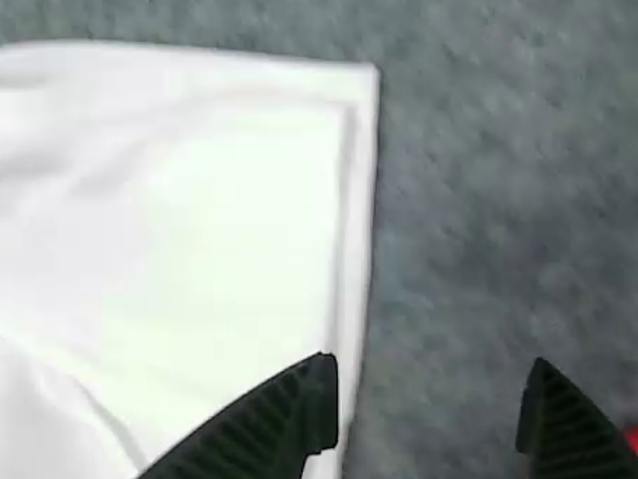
> Guess how far the spot at 353,203 is from the lens.
18.3 centimetres
> The spot at 298,422 from the spot at 391,277, distance?
8.3 centimetres
> Find the distance between the spot at 236,390 and the camera.
18.9 centimetres
> Depth reading at the spot at 298,422?
11.1 centimetres
> what is distance of the spot at 563,225 to the camera
18.7 centimetres
